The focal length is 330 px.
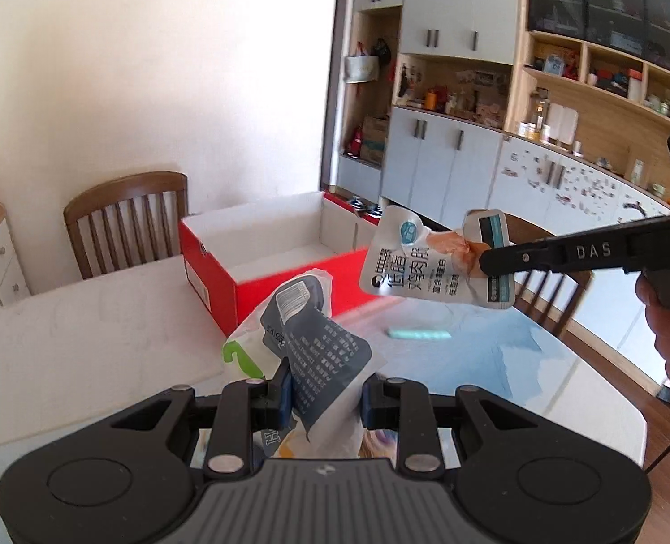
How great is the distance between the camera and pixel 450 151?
2.174m

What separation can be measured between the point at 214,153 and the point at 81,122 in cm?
51.7

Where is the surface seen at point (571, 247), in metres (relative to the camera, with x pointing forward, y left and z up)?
(0.135, -0.117, 0.013)

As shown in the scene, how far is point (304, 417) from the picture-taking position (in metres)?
0.117

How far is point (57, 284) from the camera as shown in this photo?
93.7 cm

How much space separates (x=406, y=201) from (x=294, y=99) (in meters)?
1.633

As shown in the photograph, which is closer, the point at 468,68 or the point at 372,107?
the point at 468,68

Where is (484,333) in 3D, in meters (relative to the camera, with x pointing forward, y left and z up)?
(0.484, -0.235, -0.094)

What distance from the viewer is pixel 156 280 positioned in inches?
20.09

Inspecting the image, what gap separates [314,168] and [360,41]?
2.110 meters

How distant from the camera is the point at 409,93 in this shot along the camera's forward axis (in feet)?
8.111

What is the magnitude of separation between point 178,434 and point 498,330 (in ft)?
1.719

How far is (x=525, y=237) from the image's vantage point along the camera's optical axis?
2.974 ft

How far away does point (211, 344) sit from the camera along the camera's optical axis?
0.409m

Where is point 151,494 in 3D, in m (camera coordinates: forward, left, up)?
(0.043, 0.033, -0.039)

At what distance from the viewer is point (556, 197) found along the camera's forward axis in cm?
164.3

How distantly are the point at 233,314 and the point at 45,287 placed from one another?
110.0 centimetres

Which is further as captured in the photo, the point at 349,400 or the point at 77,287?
the point at 77,287

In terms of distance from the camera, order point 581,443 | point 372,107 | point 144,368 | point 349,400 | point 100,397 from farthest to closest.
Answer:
point 372,107, point 144,368, point 100,397, point 349,400, point 581,443

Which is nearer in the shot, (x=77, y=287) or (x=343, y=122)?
(x=77, y=287)

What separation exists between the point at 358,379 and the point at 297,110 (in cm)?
133.6

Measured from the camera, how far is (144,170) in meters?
0.995

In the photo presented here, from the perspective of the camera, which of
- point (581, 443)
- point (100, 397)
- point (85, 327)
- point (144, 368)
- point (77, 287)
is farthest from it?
point (77, 287)
